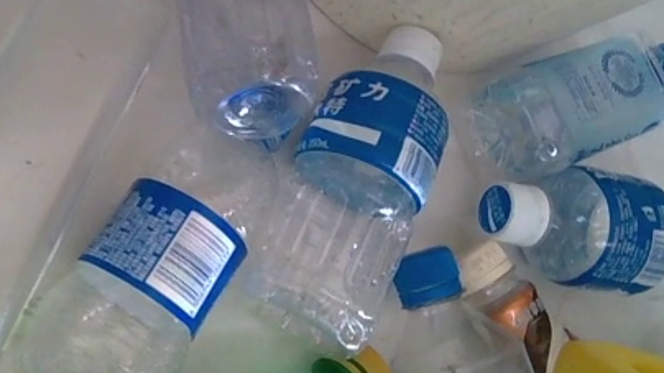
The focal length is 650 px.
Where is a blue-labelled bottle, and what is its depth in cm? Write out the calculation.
Pixel: (561, 109)
Opposite edges: (565, 52), (607, 147)
Size in pixels = √((607 − 565)² + (147 − 52)²) = 104 px
True size ≈ 5.4 cm
Depth = focal length × true size ÷ size in pixels = 650 × 5.4 ÷ 104 = 33.8 cm
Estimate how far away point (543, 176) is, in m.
0.33
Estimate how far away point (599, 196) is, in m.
0.32
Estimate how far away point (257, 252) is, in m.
0.27
